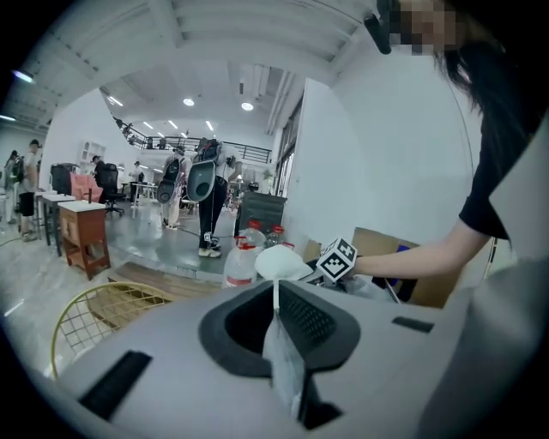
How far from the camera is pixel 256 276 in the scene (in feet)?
3.38

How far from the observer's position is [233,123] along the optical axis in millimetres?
5318

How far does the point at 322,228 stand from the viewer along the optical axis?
1147mm

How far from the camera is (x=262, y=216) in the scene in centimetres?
145.1

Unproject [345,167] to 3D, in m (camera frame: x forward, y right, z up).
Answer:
(0.936, 0.577, 0.405)

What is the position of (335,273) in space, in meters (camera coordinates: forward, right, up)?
(0.280, 0.148, -0.133)

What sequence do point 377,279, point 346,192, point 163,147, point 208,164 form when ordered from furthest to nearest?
1. point 163,147
2. point 208,164
3. point 346,192
4. point 377,279

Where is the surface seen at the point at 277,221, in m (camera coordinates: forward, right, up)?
(1.491, 0.041, -0.048)

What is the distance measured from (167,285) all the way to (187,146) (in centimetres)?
710.3

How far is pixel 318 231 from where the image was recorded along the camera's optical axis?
47.78 inches

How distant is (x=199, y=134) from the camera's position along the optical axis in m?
5.36

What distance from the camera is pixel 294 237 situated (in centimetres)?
141.0

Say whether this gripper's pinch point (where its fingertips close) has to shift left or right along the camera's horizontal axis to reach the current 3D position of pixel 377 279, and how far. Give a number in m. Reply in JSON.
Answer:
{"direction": "right", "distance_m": 0.419}

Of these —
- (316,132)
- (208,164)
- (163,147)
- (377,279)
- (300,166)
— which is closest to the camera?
(377,279)

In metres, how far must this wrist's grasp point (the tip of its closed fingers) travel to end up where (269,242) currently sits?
1.24

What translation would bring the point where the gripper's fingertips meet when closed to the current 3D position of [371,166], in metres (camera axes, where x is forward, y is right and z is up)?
(0.571, 0.608, 0.377)

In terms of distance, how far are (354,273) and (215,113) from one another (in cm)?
739.6

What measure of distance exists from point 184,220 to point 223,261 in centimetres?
206.5

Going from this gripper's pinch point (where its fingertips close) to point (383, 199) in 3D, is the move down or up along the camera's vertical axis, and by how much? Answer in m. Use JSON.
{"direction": "up", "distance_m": 0.153}

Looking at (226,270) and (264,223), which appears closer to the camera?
(226,270)

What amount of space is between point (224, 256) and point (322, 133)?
1.97 m

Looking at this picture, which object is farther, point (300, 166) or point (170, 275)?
point (300, 166)

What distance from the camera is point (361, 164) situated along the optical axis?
0.76m

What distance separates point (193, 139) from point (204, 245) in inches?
258.35

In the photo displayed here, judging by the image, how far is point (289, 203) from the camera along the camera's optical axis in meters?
2.27

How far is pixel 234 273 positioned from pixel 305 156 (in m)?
1.80
